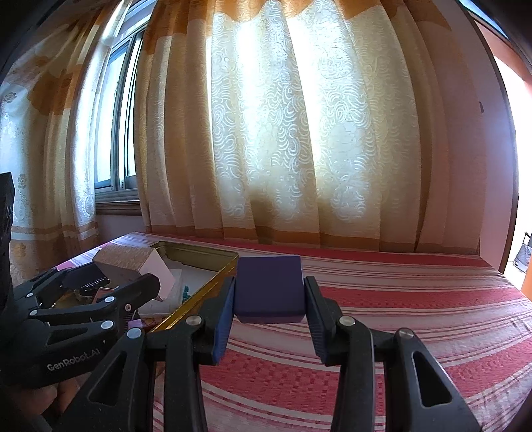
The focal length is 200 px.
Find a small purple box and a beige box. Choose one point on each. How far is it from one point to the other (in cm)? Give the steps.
Small purple box: at (268, 287), depth ≈ 10.9 cm
Beige box: at (122, 264), depth ≈ 12.9 cm
Difference in the image plane ≈ 11.4 cm
Depth difference = 12.9 − 10.9 = 2.0 cm
Total distance = √(difference in the image plane² + depth difference²) = √(11.4² + 2.0²) = 11.6 cm
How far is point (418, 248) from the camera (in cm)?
42.4
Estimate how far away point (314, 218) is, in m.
0.476
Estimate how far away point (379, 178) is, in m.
0.409
